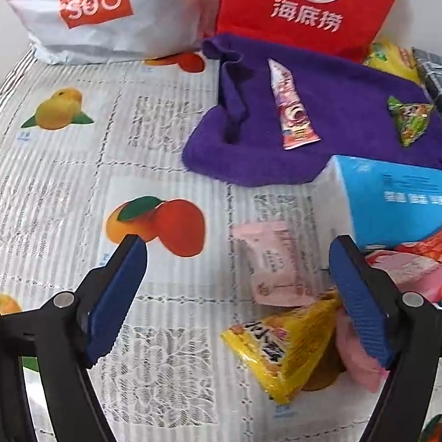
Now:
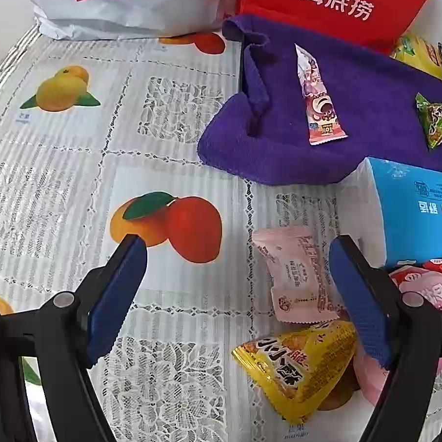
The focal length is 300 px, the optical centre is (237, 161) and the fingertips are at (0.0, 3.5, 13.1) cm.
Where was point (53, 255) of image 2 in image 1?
[56, 255]
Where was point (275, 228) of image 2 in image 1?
[254, 223]
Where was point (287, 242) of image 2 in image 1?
[265, 235]
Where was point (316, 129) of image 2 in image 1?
[290, 135]
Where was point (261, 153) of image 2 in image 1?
[239, 158]
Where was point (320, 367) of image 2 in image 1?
[300, 342]
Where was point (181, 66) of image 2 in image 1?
[165, 84]
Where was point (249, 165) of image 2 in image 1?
[228, 170]
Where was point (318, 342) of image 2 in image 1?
[297, 318]
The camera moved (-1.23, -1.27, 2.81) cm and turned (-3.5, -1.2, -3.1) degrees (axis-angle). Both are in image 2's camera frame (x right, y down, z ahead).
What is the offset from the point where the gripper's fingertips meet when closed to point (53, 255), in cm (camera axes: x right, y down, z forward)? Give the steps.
Same point in image 1: (56, 255)
Lens distortion: noticeable, but triangulation still works here
Corrected for the turn = (56, 255) rotated by (3.5, 1.2, 3.1) degrees = (63, 225)
Shift in y = 225 - 255 = -30 px
Pixels from centre = 225 - 161 = 64 px
Depth = (focal length * move down - pixels from centre * move ahead) / shift = (300 * (-1.27) - 64 * 2.81) / (-30) = (-381 - 179.84) / (-30) = -560.84 / (-30) = 18.7 cm
Right of the camera ≈ -13.8 cm
Down from the camera ≈ 7.1 cm
Offset = (right, down, depth) - fingertips = (-13.8, 7.1, 18.7) - (0.0, 3.5, 13.1) = (-13.8, 3.6, 5.6) cm
Between the fingers? no
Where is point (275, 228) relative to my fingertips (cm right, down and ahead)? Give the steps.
Same point in image 1: (254, 223)
Lens distortion: small
Corrected for the turn = (254, 223) rotated by (3.5, 1.2, 3.1) degrees = (257, 205)
Shift in y = 205 - 228 = -23 px
Pixels from centre = 205 - 161 = 44 px
Depth = (focal length * move down - pixels from centre * move ahead) / shift = (300 * (-1.27) - 44 * 2.81) / (-23) = (-381 - 123.64) / (-23) = -504.64 / (-23) = 21.9 cm
Right of the camera = (x - centre x) * depth / focal length = (275 - 237) * 21.9 / 300 = 2.8 cm
Down from the camera = (y - centre y) * depth / focal length = (228 - 161) * 21.9 / 300 = 4.9 cm
Offset = (right, down, depth) - fingertips = (2.8, 4.9, 21.9) - (0.0, 3.5, 13.1) = (2.8, 1.4, 8.8) cm
Between the fingers? no
